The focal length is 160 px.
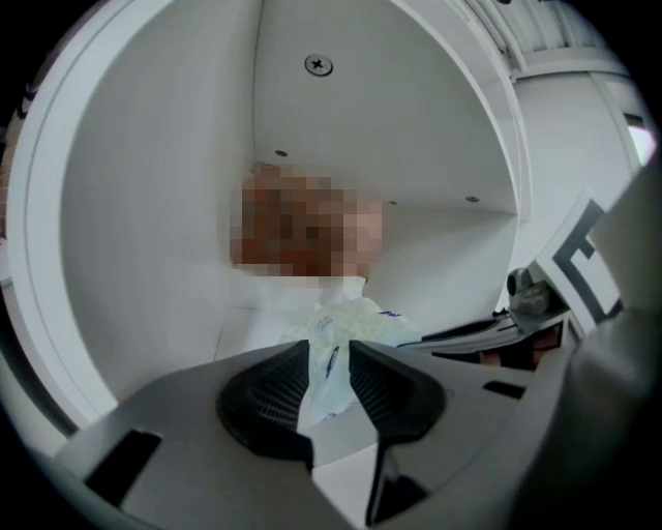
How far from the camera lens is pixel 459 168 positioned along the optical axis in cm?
9.8

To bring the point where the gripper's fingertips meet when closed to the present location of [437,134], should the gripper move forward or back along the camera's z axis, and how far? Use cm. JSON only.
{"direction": "back", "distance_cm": 3.3}

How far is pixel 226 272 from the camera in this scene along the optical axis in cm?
19.0

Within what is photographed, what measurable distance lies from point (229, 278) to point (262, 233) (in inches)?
4.86

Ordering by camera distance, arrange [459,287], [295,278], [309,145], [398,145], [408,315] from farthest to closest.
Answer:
[295,278], [408,315], [459,287], [309,145], [398,145]

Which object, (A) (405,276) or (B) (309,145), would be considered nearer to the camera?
(B) (309,145)

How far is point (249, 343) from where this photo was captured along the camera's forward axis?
172 millimetres

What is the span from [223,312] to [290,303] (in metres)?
0.112

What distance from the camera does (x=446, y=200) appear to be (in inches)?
6.43

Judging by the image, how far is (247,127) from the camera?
0.113 meters

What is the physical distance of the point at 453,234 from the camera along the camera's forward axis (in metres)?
0.178

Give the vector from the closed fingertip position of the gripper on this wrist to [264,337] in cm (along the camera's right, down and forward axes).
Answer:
(-9.7, 4.6, 8.1)

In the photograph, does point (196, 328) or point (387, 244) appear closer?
point (196, 328)

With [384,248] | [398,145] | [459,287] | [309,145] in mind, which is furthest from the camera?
[384,248]

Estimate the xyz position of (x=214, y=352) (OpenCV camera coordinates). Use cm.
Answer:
(-12.4, 9.4, 13.2)

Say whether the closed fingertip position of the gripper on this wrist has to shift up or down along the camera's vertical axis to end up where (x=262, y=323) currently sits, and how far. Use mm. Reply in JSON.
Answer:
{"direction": "down", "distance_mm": 37}

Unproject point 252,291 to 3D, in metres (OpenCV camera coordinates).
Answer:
(-0.126, 0.044, 0.238)

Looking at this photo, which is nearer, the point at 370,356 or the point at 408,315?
the point at 370,356

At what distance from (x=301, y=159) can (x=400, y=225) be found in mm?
196

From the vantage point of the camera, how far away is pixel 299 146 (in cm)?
14.4

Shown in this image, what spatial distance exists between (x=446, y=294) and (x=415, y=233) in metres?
0.108

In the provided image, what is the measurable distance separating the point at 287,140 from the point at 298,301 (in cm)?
24.3

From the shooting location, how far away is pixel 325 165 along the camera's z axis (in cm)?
18.0

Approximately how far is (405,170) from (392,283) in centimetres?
18.5

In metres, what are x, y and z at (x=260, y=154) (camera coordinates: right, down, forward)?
(-0.095, -0.149, 0.176)

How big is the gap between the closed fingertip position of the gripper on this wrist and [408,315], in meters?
0.166

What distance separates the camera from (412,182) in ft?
0.523
